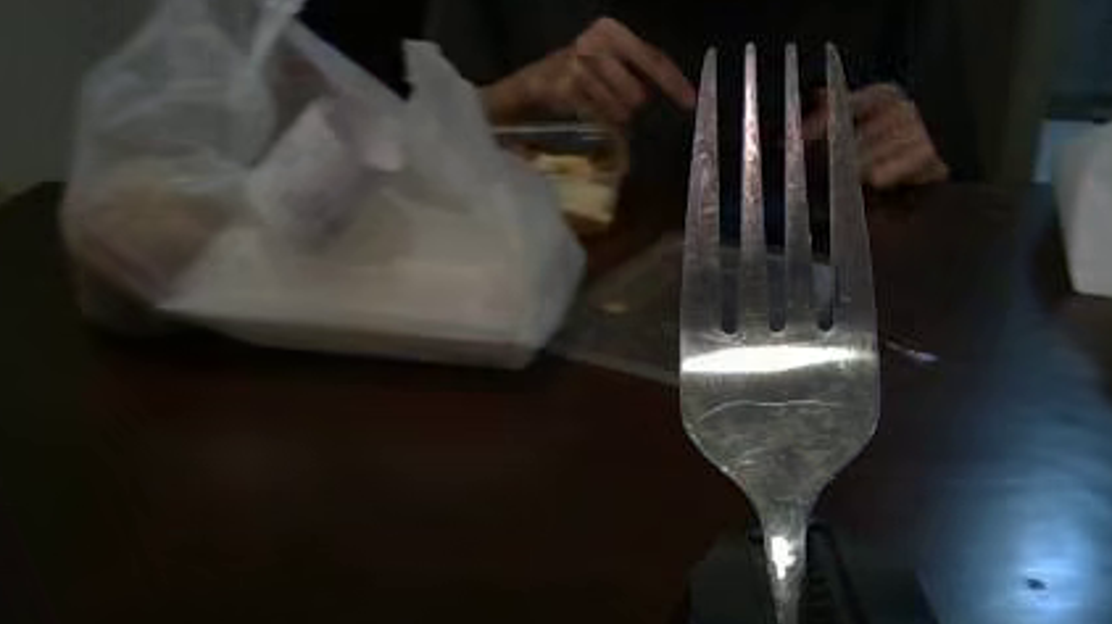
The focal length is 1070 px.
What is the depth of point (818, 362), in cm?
12.2
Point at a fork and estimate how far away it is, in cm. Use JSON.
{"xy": [776, 356], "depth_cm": 12.3}
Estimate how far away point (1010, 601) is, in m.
0.328
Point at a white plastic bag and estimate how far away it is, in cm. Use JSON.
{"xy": [259, 196], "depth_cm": 44.8}
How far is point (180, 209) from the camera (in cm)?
46.4
